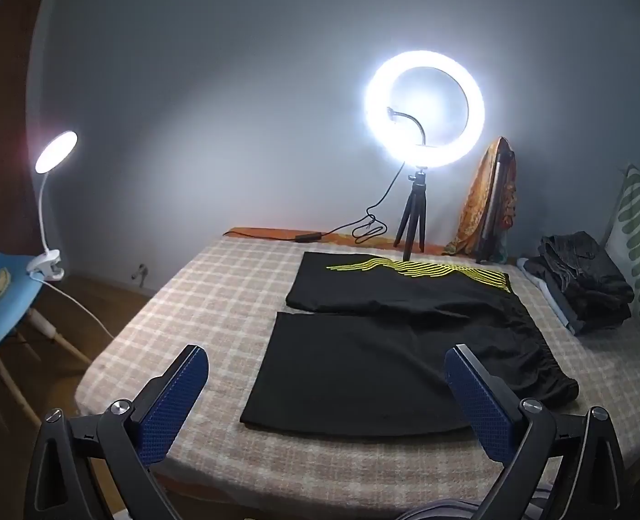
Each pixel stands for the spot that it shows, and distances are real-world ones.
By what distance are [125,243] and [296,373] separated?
1.02m

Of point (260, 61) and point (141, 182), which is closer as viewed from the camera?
point (260, 61)

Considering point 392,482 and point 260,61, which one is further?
point 260,61

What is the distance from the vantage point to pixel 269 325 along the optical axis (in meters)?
0.44

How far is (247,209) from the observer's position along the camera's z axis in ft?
2.55

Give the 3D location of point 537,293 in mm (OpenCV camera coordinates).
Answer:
(511, 76, 512)

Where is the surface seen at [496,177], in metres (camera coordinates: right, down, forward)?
(0.414, -0.198, 0.548)

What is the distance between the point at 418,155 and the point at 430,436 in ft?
1.79

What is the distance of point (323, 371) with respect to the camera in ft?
1.17

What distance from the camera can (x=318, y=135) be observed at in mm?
638

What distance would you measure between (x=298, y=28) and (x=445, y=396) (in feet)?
2.61

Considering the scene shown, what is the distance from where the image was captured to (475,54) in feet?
1.41

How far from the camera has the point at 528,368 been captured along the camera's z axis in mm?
323

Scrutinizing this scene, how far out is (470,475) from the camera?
0.683ft

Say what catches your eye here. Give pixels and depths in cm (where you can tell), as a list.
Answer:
- checked bed cover (222, 290): 52.7 cm
- tripod (418, 187): 60.2 cm
- blue chair (14, 306)

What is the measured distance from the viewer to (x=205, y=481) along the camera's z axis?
0.704 feet

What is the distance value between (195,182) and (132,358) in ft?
1.91

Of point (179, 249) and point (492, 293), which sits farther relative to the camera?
point (179, 249)
